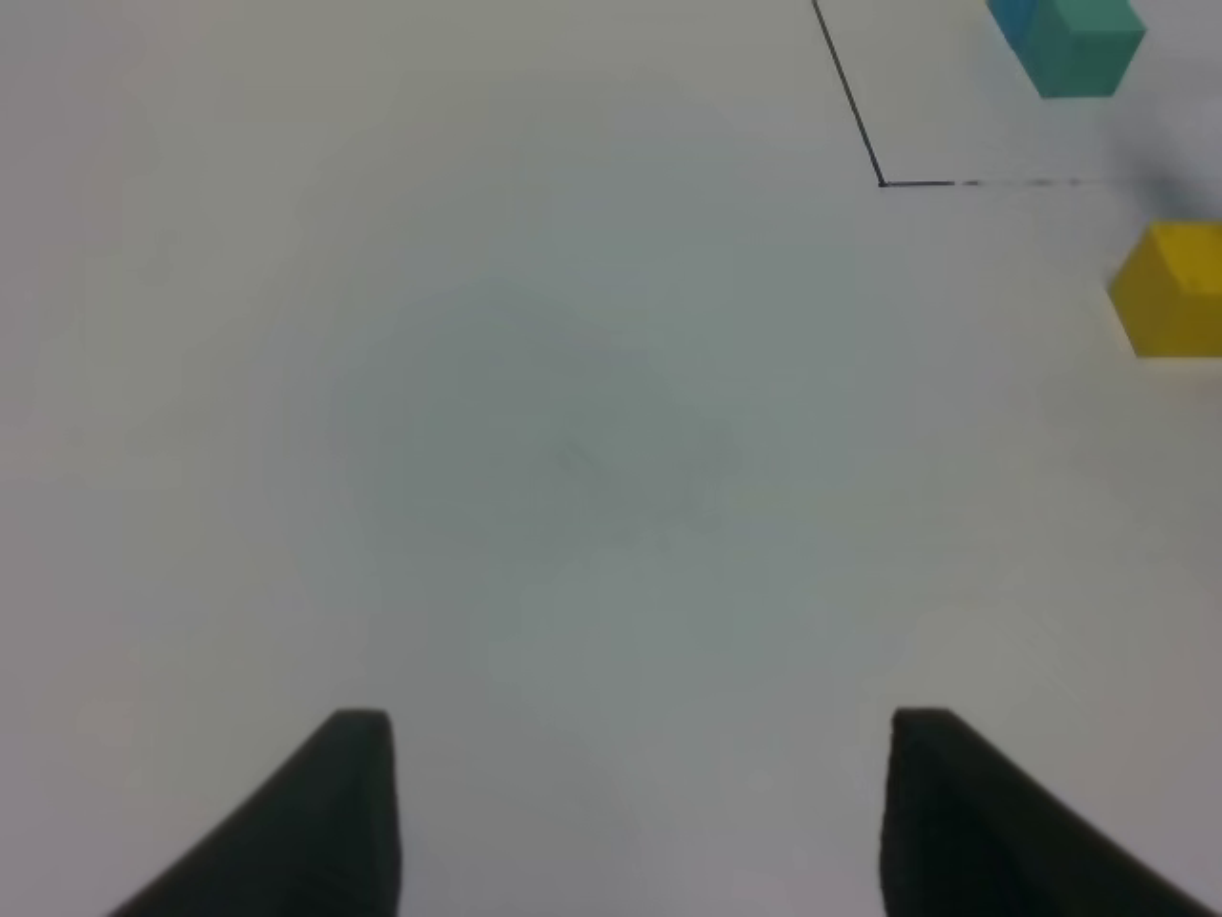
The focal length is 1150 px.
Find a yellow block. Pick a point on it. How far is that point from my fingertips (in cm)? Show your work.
Where the fingertips would meet: pixel (653, 748), depth ≈ 12.4 cm
Yellow block: pixel (1169, 287), depth ≈ 47.0 cm
Forward = object depth − fingertip depth = 47.0 − 12.4 = 34.6 cm
Right of the fingertips ≈ 21.7 cm
Down from the fingertips ≈ -10.2 cm
Distance = √(forward² + right² + down²) = √(34.6² + 21.7² + (-10.2)²) = 42.1 cm
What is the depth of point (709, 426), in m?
0.45
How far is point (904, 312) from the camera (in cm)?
49.2
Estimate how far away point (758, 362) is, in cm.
47.0
